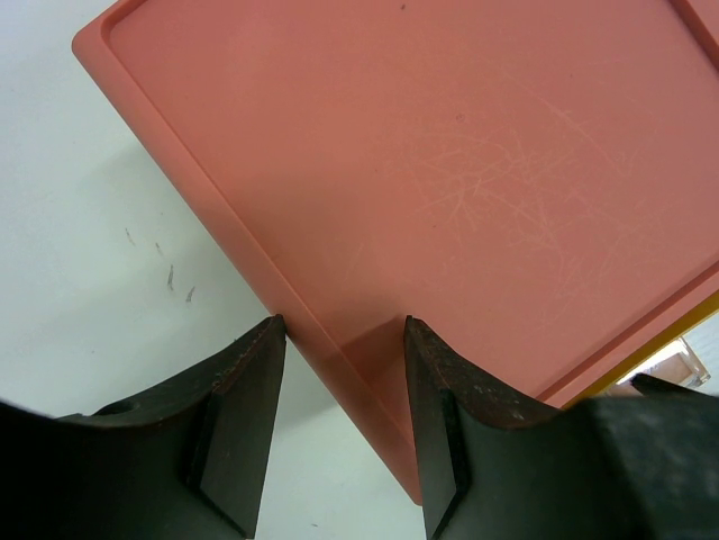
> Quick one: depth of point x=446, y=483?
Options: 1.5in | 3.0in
3.0in
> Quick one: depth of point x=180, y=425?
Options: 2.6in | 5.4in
2.6in
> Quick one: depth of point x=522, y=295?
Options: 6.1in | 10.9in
6.1in
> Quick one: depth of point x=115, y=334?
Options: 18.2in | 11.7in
11.7in
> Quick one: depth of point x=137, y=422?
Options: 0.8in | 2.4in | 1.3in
2.4in
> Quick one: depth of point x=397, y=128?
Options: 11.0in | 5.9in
5.9in
